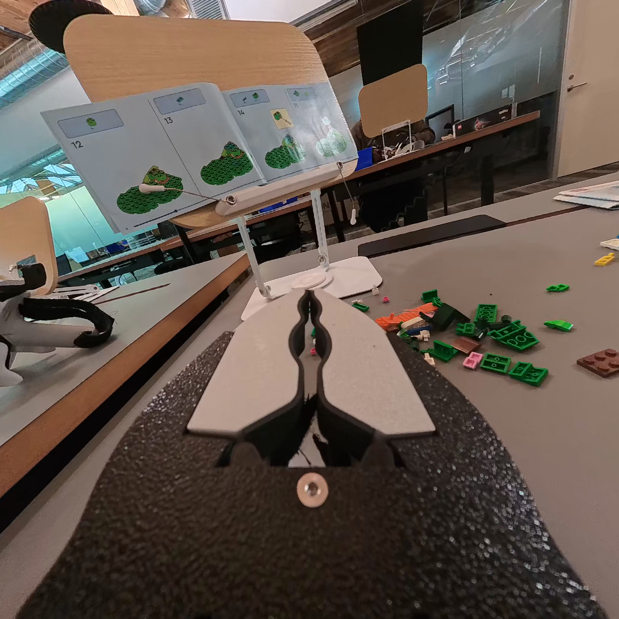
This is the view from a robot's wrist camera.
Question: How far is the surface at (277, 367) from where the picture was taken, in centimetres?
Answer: 8.1 centimetres

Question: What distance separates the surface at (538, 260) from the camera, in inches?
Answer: 12.2 inches

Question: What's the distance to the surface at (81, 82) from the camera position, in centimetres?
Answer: 26.6 centimetres

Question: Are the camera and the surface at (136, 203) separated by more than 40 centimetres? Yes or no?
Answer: no

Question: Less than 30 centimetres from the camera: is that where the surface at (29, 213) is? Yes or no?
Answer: no

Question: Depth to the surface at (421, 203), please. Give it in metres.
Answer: 1.565 metres

